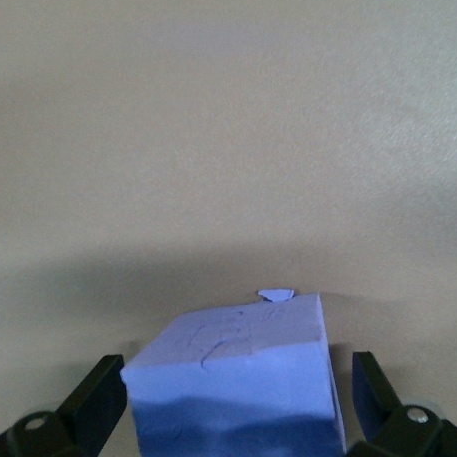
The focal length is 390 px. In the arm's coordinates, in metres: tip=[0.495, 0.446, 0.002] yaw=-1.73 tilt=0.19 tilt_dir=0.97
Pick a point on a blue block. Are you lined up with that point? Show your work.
Blue block: pixel (235, 381)
Spot straight below the gripper: (240, 359)
Gap right in the image ≈ 0.011 m
Gap up in the image ≈ 0.017 m (measured parallel to the ground, though from here the point appears below the landing spot)
Image right, in the arm's axes = (cos(yaw), sin(yaw)) = (cos(-1.73), sin(-1.73)) = (-0.159, -0.987)
Image up, in the arm's axes = (-sin(yaw), cos(yaw)) = (0.987, -0.159)
Move = gap right × image right + gap up × image up = 0.011 × (-0.159, -0.987) + 0.017 × (0.987, -0.159) = (0.015, -0.014) m
Goal = tip + move = (0.495, 0.446) + (0.015, -0.014) = (0.510, 0.432) m
Distance to move = √(0.015² + (-0.014)²) = 0.021 m
Lined up (within 0.02 m)? 0.021 ≥ 0.02, so no
